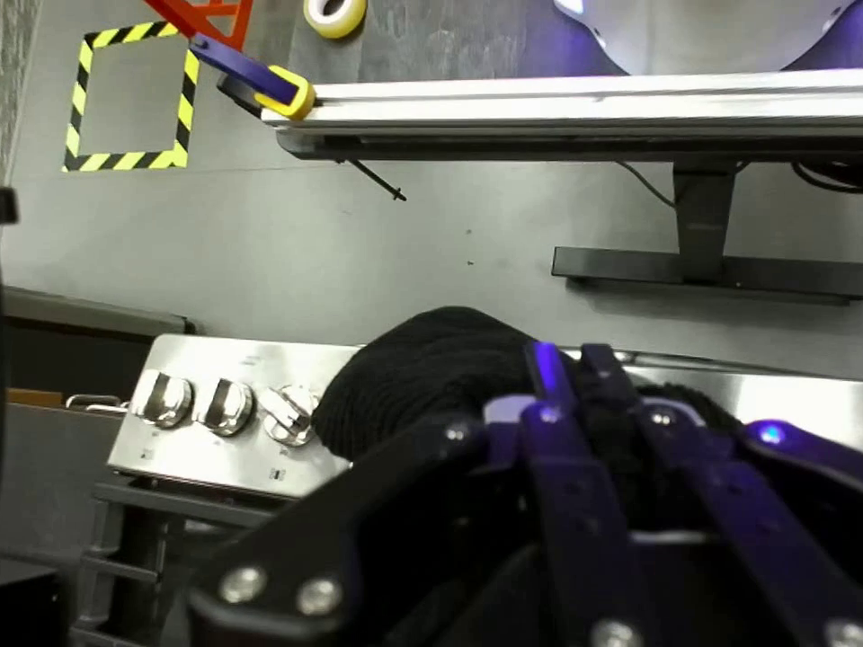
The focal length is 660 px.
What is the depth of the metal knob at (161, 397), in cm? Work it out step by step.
Physical span ≈ 4.5 cm
Edge pixels: (153, 424), (169, 375)
Span in pixels = √((169 − 153)² + (424 − 375)²) = 52 px
Distance from the camera = focal length × physical span / span in pixels = 660 × 4.5 / 52 = 57.1 cm
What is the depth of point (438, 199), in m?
1.629
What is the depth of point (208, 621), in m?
0.077
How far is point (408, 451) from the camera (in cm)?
11.3
